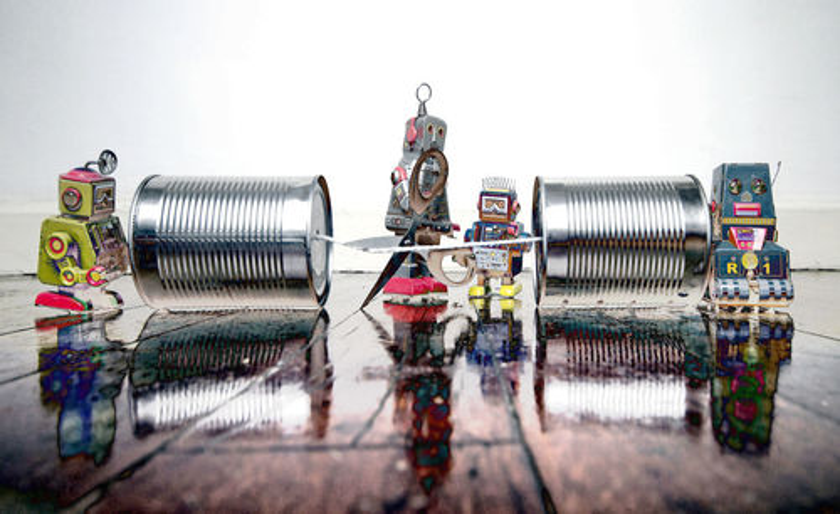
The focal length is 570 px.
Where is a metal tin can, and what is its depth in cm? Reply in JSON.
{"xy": [232, 242], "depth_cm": 28.9}
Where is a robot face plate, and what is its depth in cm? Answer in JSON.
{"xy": [743, 185], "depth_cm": 31.5}
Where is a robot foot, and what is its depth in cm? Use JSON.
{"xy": [63, 301], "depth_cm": 31.3}
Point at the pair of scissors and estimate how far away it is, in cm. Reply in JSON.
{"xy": [417, 217], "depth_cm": 33.6}
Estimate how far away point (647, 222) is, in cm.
29.0
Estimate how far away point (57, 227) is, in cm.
31.5
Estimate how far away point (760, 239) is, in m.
0.32
